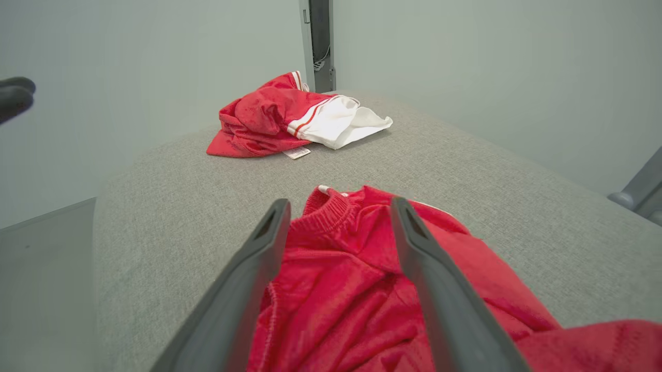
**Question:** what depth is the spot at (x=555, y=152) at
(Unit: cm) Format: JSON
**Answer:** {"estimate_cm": 52.1}

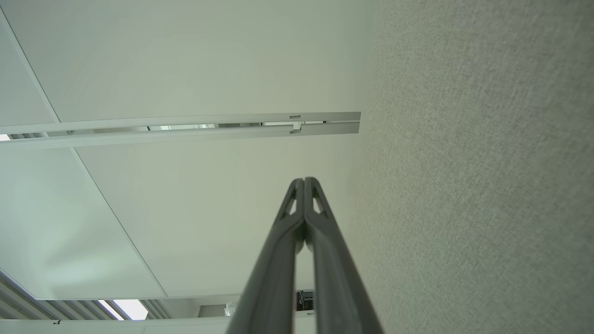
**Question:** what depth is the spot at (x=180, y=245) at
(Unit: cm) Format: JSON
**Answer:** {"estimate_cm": 104.5}

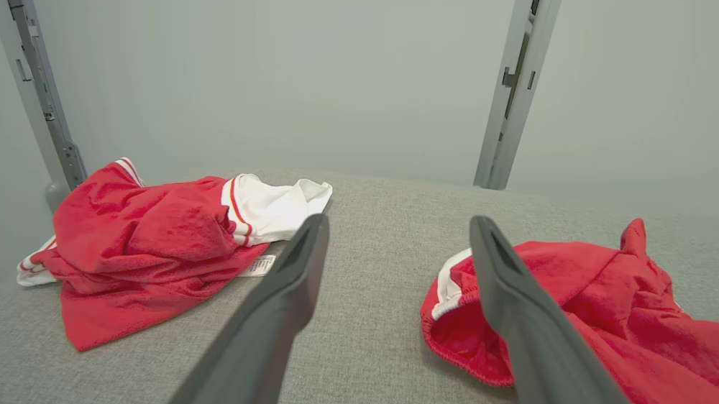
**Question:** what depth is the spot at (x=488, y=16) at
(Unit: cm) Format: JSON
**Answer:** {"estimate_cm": 62.9}

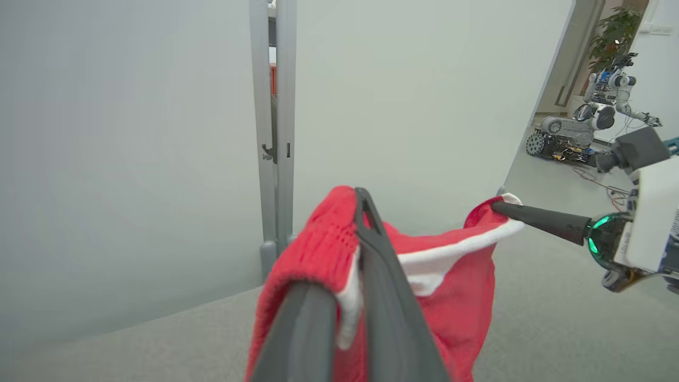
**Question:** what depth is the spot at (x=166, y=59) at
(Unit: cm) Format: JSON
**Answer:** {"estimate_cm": 41.2}

